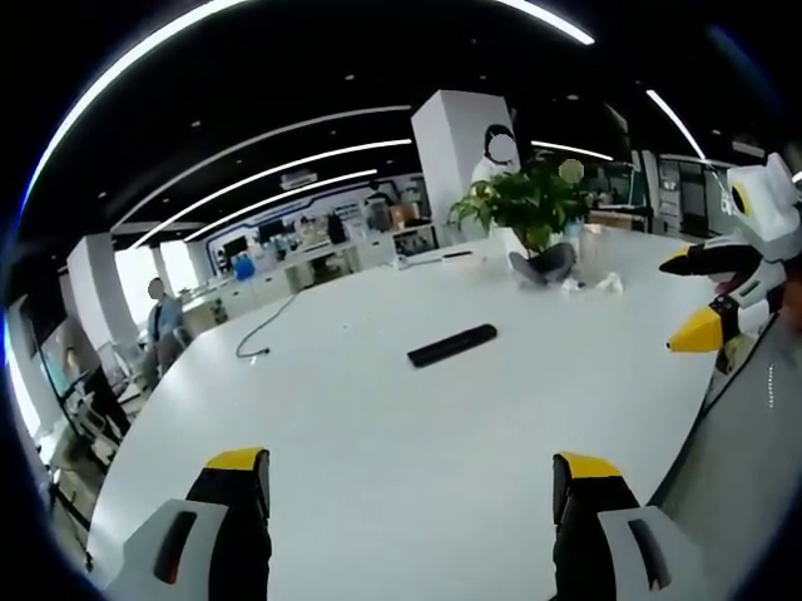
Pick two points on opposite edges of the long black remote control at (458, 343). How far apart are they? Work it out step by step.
Real size ≈ 15.0 cm
Edges: (411, 361), (496, 329)
Size in pixels = √((496 − 411)² + (361 − 329)²) = 91 px
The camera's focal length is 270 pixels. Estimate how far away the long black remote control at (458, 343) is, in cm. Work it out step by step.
Distance = focal length × real size ÷ size in pixels = 270 × 15.0 ÷ 91 = 44.5 cm
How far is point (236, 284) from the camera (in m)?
2.57
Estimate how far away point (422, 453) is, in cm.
25.0
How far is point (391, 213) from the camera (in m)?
3.16
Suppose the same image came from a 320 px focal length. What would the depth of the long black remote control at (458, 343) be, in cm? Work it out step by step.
Distance = focal length × real size ÷ size in pixels = 320 × 15.0 ÷ 91 = 52.7 cm
